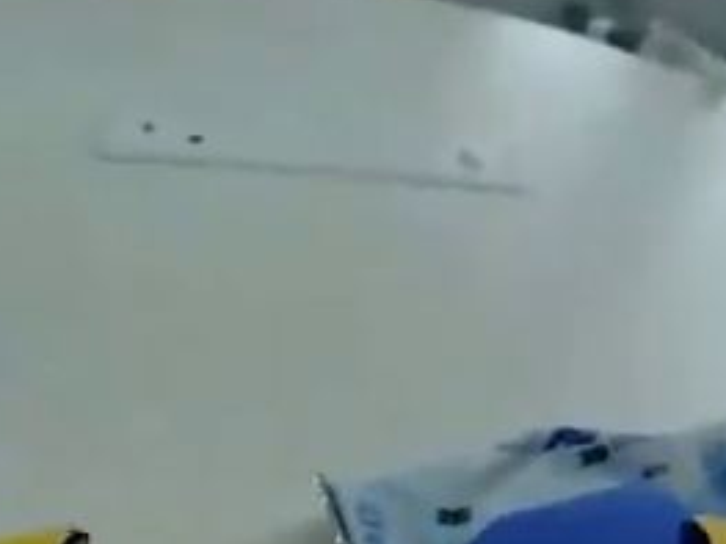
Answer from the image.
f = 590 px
Question: Which one is closer to the lens, pixel [454, 9] or pixel [59, 147], in this image?
Options: pixel [59, 147] | pixel [454, 9]
Answer: pixel [59, 147]

Question: Tell me: pixel [525, 26] or pixel [133, 255], which is nearer the camera?
Options: pixel [525, 26] | pixel [133, 255]
Answer: pixel [133, 255]

Question: Calculate the distance from pixel [382, 490] to pixel [454, 9].
Options: 33.3 inches | 58.3 inches | 102.1 inches | 19.0 inches
Answer: 33.3 inches

Question: Verify: pixel [697, 95] has smaller depth from the camera than pixel [382, 490].
Options: No | Yes
Answer: No

Question: Depth reading at pixel [387, 191]?
Options: 21.6 inches | 14.6 inches
Answer: 14.6 inches

